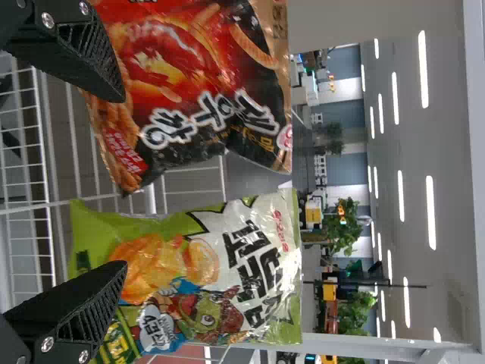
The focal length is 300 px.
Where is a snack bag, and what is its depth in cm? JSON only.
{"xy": [204, 64], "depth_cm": 23.5}
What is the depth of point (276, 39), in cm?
24.4
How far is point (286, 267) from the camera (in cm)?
30.0
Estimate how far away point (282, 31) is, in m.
0.246
